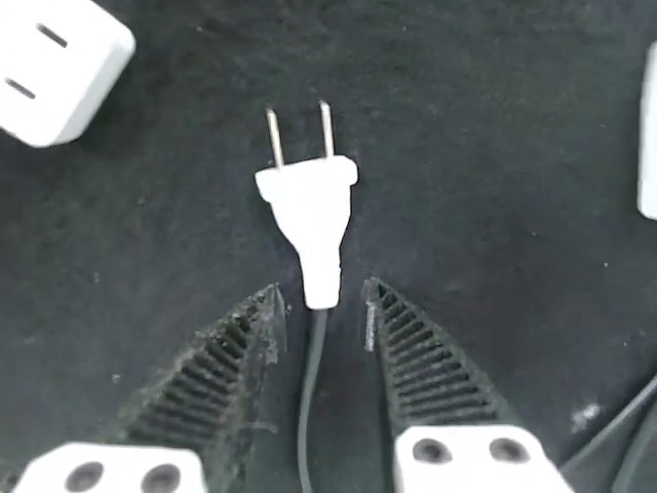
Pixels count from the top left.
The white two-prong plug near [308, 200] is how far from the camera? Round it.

12 cm

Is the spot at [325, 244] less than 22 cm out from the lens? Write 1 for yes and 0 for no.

1

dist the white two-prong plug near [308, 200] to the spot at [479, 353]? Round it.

8 cm

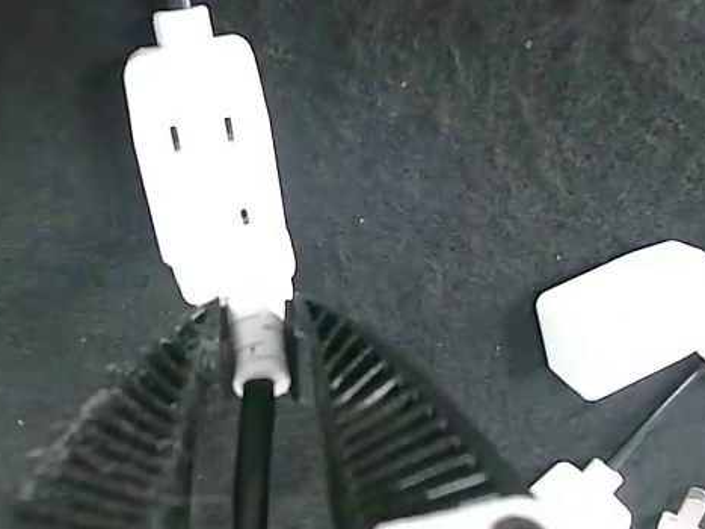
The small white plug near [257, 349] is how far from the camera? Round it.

13 cm

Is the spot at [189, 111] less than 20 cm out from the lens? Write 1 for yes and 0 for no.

1

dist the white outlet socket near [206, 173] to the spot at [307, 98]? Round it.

4 cm

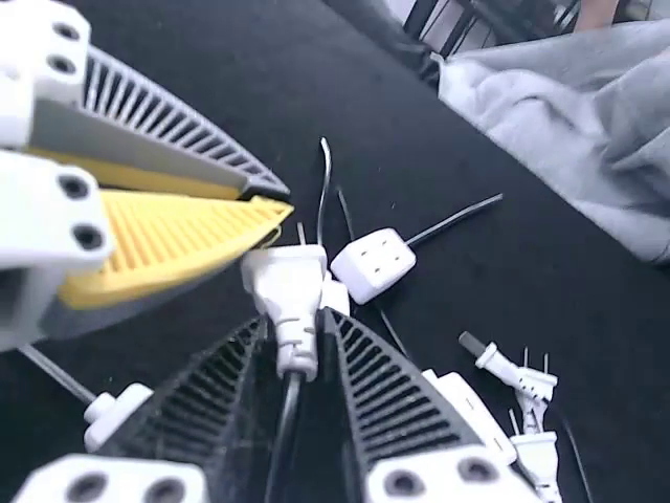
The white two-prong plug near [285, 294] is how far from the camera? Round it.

13 cm

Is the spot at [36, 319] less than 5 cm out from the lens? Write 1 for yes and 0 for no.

0

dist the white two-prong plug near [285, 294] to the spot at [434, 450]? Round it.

6 cm

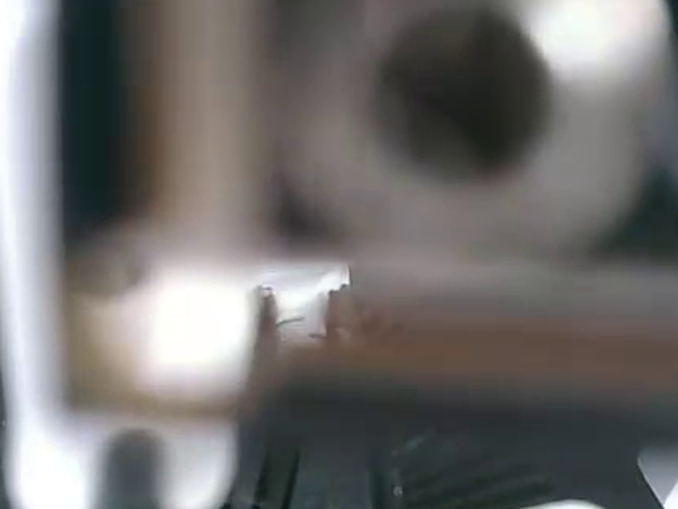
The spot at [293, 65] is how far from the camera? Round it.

15 cm

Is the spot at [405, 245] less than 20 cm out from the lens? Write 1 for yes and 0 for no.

1

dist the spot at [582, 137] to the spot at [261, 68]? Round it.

7 cm

